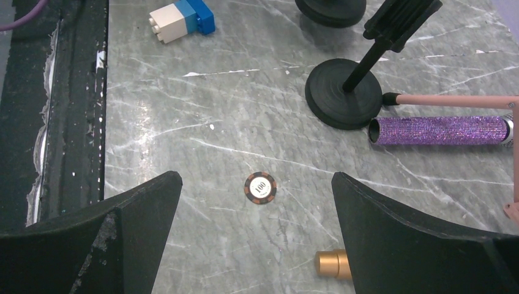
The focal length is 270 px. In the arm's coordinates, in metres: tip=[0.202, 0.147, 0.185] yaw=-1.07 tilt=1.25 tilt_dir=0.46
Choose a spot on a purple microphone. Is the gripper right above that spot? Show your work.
Purple microphone: pixel (440, 131)
Going straight down, the gripper lands at: (241, 217)
Error right in the image ≈ 0.261 m
Error up in the image ≈ 0.112 m
Image right, in the arm's axes = (cos(yaw), sin(yaw)) = (cos(-1.07), sin(-1.07)) = (0.480, -0.877)
Image up, in the arm's axes = (-sin(yaw), cos(yaw)) = (0.877, 0.480)
Move = error right × image right + error up × image up = 0.261 × (0.480, -0.877) + 0.112 × (0.877, 0.480) = (0.224, -0.175) m
Target = tip + move = (0.202, 0.147) + (0.224, -0.175) = (0.426, -0.028) m
Distance to move = √(0.224² + (-0.175)²) = 0.284 m
Lined up (within 0.02 m)? 0.284 ≥ 0.02, so no
